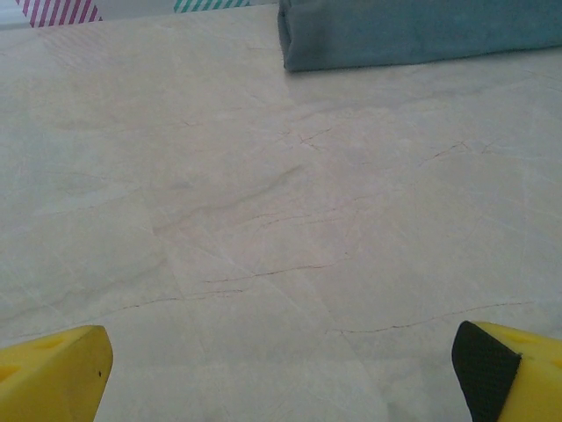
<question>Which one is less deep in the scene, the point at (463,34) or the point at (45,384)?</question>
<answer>The point at (45,384)</answer>
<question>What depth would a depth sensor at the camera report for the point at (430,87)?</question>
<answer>Approx. 0.248 metres</answer>
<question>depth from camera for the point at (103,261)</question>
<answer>Approx. 0.183 metres</answer>
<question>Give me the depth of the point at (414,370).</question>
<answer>Approx. 0.137 metres</answer>
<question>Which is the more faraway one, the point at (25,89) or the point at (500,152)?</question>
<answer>The point at (25,89)</answer>
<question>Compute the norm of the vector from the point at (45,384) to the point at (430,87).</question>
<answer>Approx. 0.270 metres</answer>
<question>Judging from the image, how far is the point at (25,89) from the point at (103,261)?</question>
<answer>Approx. 0.221 metres</answer>
